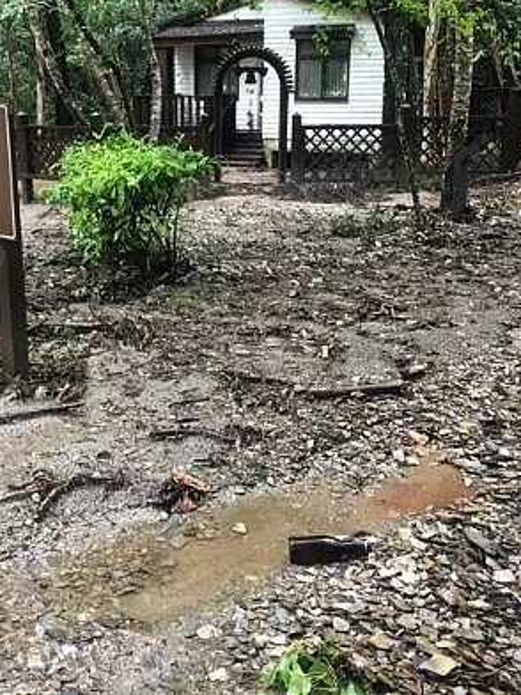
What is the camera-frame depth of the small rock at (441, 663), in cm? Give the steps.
Opposite edges: (419, 665), (458, 665)
Physical span across the view ≈ 11.3 cm
Span in the image = 458 − 419 = 39 px
Focal length ≈ 880 px
Depth = focal length × physical span ÷ span in the image = 880 × 11.3 ÷ 39 = 255.0 cm
